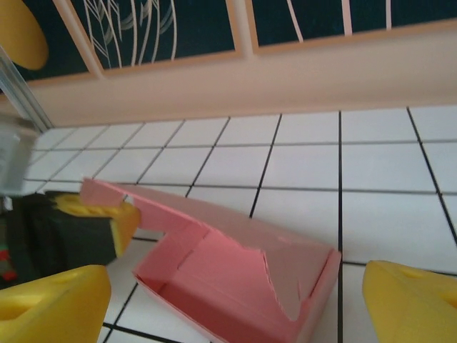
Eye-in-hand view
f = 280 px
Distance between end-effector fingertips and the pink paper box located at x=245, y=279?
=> My estimate: 7.6in.
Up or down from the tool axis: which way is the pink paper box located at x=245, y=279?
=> Move the gripper down.
